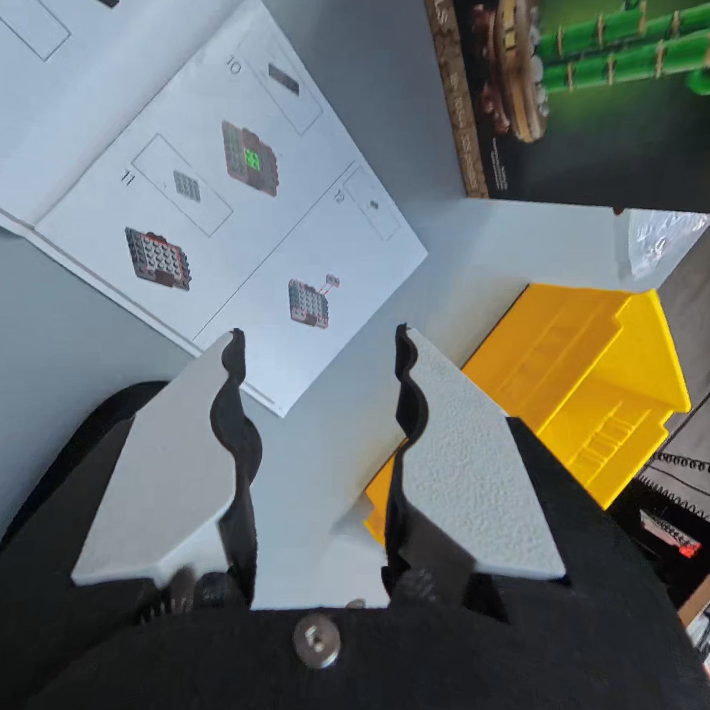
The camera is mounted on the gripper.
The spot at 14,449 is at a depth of 22.0 centimetres.
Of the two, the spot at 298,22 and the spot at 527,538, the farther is the spot at 298,22.
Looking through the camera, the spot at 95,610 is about 5.3 centimetres away.
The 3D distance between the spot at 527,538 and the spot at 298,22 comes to 27.2 centimetres.
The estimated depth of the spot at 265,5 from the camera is 21.3 centimetres.
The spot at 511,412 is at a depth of 33.5 centimetres.
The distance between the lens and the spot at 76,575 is 5.7 centimetres.
